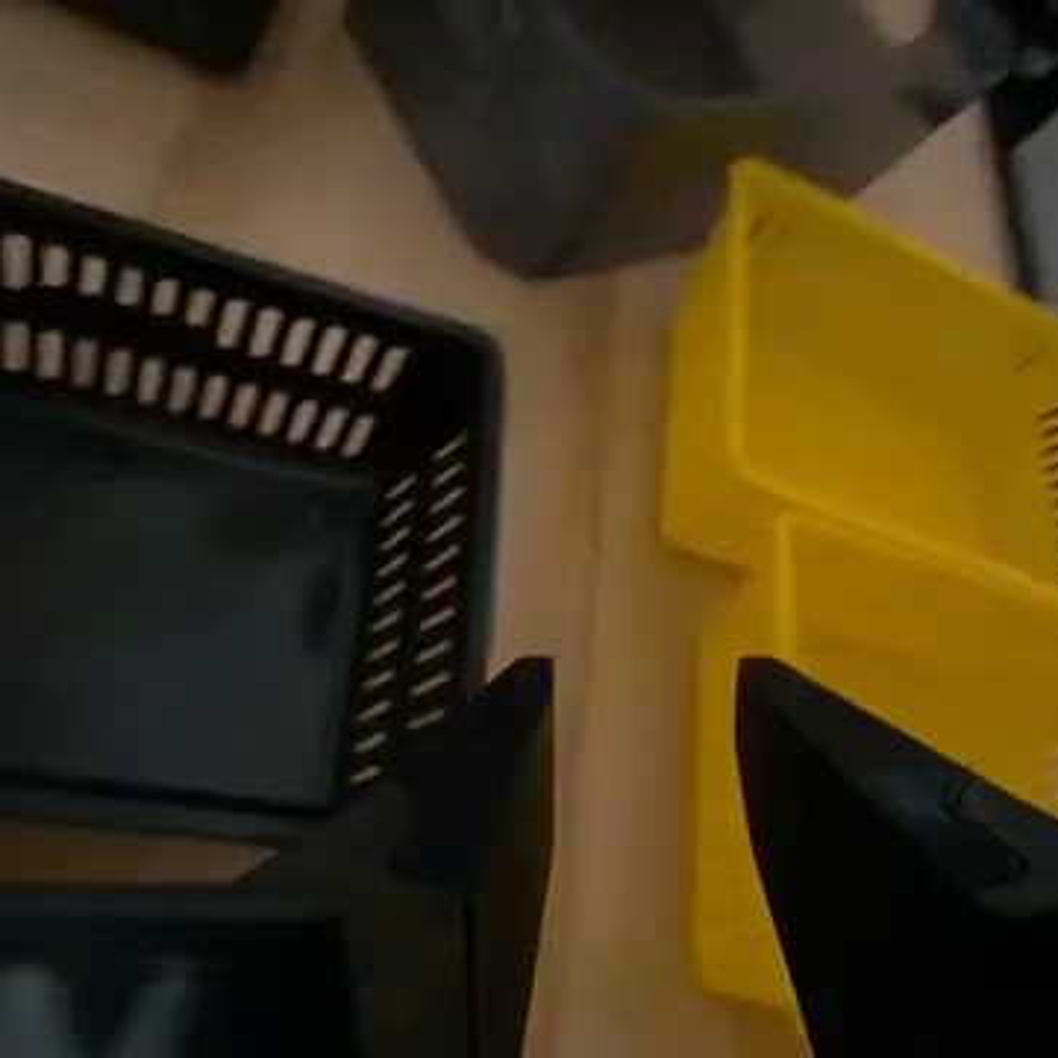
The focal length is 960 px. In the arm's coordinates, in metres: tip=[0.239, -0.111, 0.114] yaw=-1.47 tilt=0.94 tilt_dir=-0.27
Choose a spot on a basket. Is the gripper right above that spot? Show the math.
Basket: at (903, 407)
Spot straight below the gripper: (367, 873)
Error right in the picture: about 0.183 m
Error up in the picture: about 0.179 m
Picture right, in the arm's axes = (cos(yaw), sin(yaw)) = (cos(-1.47), sin(-1.47)) = (0.101, -0.995)
Picture up, in the arm's axes = (-sin(yaw), cos(yaw)) = (0.995, 0.101)
Move = error right * picture right + error up * picture up = 0.183 * (0.101, -0.995) + 0.179 * (0.995, 0.101) = (0.197, -0.164) m
Target = tip + move = (0.239, -0.111) + (0.197, -0.164) = (0.436, -0.275) m
Length of the move = sqrt(0.197^2 + (-0.164)^2) = 0.256 m
Lined up (within 0.02 m)? 0.256 >= 0.02, so no
